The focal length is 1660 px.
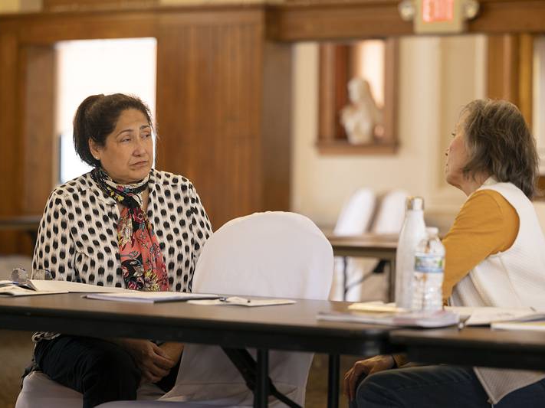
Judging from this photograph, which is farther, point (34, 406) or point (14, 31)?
point (14, 31)

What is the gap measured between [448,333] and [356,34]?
9.15 metres

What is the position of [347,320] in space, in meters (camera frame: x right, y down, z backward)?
(0.14, 0.22, -3.15)

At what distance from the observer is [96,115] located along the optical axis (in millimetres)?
5236

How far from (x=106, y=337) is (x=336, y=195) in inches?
579

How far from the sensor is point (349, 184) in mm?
17865

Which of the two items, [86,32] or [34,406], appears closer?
[34,406]

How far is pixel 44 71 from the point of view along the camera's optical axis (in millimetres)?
14062

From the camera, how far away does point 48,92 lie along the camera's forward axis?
14.1 metres

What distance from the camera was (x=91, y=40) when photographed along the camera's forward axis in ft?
43.4

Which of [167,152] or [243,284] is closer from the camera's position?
[243,284]

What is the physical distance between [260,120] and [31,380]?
26.7 feet

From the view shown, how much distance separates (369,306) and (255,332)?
1.41ft

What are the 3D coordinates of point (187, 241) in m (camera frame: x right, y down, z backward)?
(-0.27, 0.12, -5.17)

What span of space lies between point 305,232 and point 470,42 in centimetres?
1244

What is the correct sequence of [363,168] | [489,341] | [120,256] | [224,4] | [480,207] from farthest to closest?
[363,168] → [224,4] → [120,256] → [480,207] → [489,341]

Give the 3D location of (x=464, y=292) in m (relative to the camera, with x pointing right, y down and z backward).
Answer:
(0.48, 0.22, -4.14)

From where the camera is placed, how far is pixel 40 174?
14.1 meters

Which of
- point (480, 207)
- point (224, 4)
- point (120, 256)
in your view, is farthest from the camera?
point (224, 4)

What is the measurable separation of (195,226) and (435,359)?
2.44 metres

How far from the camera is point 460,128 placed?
4504mm

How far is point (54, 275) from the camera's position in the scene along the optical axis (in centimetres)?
477

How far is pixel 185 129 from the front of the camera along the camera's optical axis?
12.7 m
